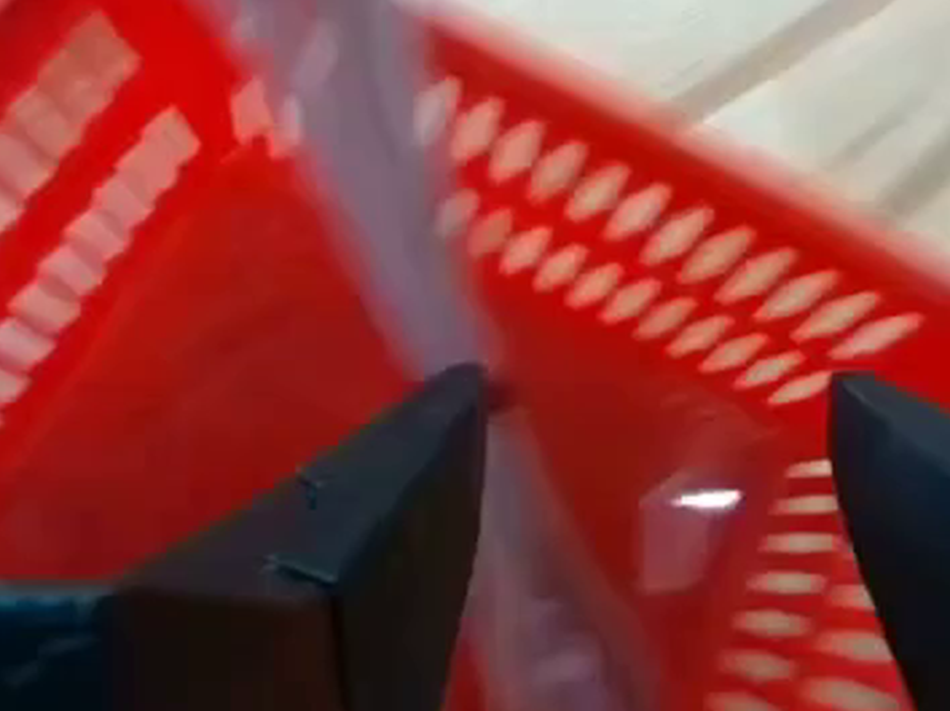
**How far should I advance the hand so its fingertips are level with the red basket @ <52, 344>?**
about 1.2 inches

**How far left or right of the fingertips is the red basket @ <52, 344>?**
3.7 inches to the left

